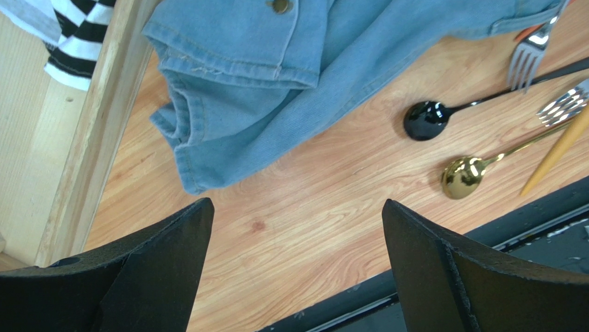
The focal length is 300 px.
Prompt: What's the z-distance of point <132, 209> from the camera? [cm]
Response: 37.2 centimeters

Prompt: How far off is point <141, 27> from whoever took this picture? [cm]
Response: 30.9 centimeters

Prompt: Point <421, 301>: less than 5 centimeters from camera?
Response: no

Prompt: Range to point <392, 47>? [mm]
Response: 289 millimeters

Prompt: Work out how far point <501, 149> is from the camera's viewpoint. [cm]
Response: 30.9 centimeters

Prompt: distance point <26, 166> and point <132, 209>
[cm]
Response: 14.4 centimeters

